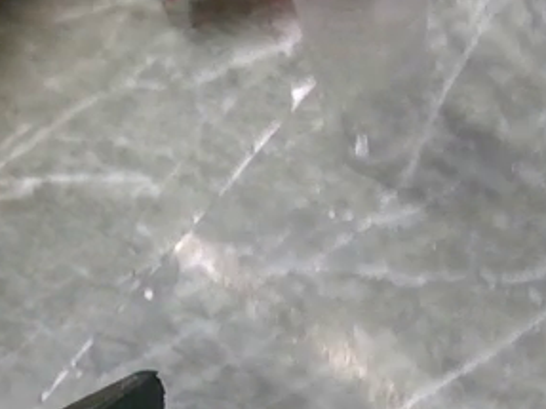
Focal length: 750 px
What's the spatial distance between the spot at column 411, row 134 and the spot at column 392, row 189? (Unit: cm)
3.9
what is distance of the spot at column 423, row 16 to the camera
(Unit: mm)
363
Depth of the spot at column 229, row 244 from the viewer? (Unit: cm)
46.9
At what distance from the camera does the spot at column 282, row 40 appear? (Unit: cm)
52.5
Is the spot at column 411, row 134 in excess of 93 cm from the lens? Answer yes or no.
no
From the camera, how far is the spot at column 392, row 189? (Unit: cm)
45.6
